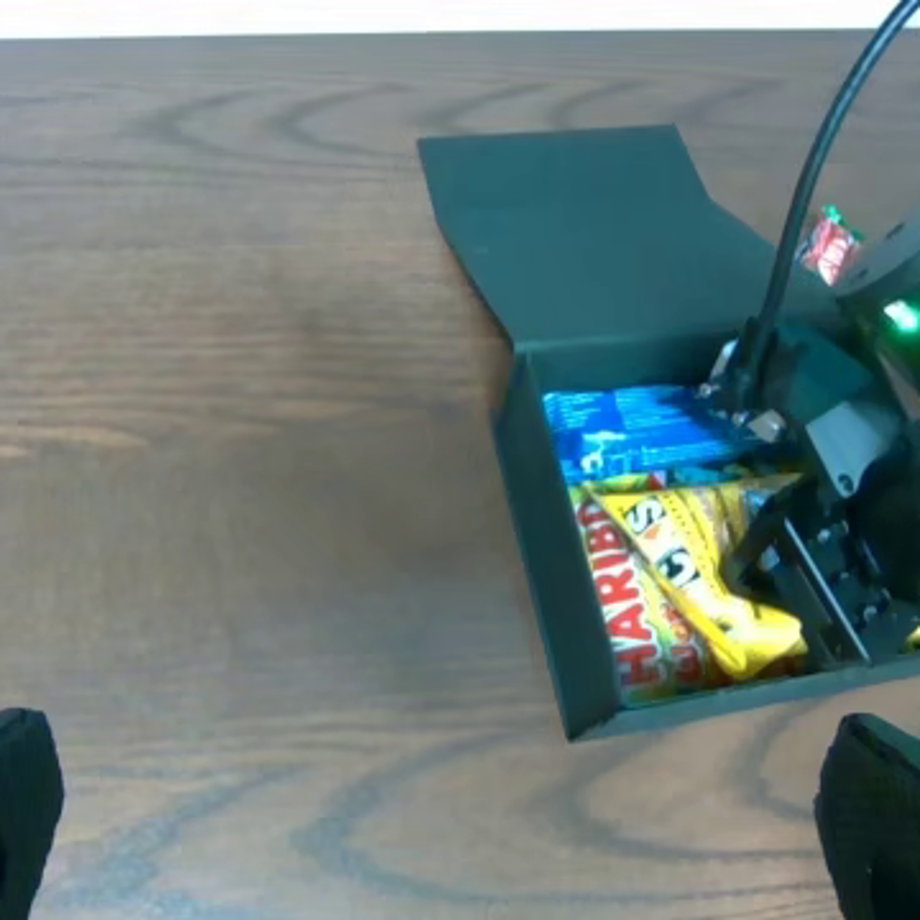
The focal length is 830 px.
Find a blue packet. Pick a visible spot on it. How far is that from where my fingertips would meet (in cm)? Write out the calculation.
Where the fingertips would meet: at (424, 755), depth ≈ 9.5 cm
Blue packet: at (640, 430), depth ≈ 44.4 cm
Ahead = object depth - fingertip depth = 44.4 - 9.5 = 34.9 cm
Right of the fingertips ≈ 11.2 cm
Down from the fingertips ≈ -5.0 cm
Total distance = √(ahead² + right² + down²) = √(34.9² + 11.2² + (-5.0)²) = 37.0 cm
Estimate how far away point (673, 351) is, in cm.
43.5
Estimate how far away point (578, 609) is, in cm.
37.8
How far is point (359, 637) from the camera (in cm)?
42.2
